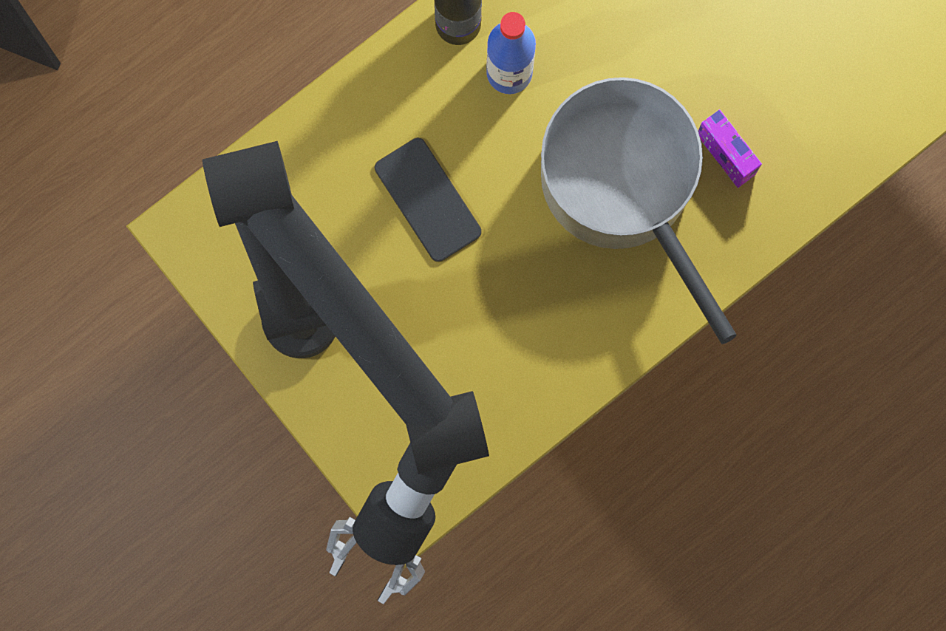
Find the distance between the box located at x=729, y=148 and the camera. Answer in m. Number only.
2.98
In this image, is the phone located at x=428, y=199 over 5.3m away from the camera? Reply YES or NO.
NO
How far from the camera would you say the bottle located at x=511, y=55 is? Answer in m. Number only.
2.90
